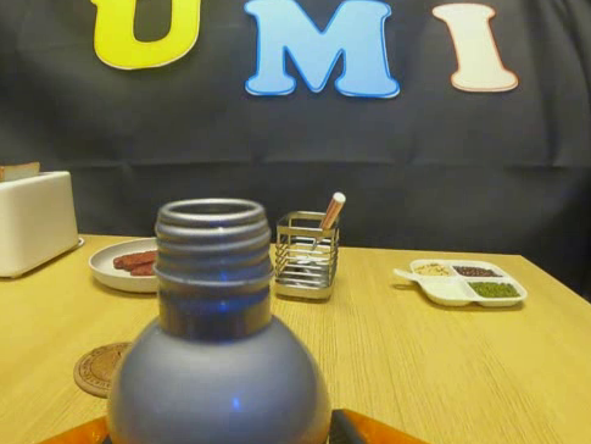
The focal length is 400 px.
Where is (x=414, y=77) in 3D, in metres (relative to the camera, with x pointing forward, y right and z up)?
(0.773, 0.259, 0.352)

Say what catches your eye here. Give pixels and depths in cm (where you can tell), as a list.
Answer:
- toaster [18, 222]: 52.0 cm
- wire holder [306, 255]
- round coaster [99, 368]: 28.4 cm
- divided dish [463, 282]: 48.2 cm
- bottle [219, 405]: 8.5 cm
- wooden table [485, 381]: 28.6 cm

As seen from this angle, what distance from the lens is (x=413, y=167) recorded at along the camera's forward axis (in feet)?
2.566

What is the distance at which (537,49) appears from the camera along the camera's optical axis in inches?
28.02

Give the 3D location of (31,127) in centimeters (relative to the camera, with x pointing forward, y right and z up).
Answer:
(87.6, -69.0, 31.5)

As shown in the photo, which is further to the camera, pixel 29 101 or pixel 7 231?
pixel 29 101

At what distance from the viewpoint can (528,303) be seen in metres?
0.444

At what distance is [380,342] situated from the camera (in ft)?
1.184

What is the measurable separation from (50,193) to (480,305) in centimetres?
70.5

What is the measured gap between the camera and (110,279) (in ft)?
1.527

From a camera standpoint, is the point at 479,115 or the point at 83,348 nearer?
the point at 83,348

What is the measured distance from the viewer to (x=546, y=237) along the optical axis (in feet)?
2.359

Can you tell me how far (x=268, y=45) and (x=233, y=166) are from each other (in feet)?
1.062

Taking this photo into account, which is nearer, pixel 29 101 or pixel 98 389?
pixel 98 389

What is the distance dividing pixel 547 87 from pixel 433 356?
0.757 meters

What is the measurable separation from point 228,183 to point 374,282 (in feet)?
1.453

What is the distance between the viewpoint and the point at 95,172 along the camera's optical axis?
86.9cm

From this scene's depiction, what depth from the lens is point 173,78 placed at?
32.71 inches
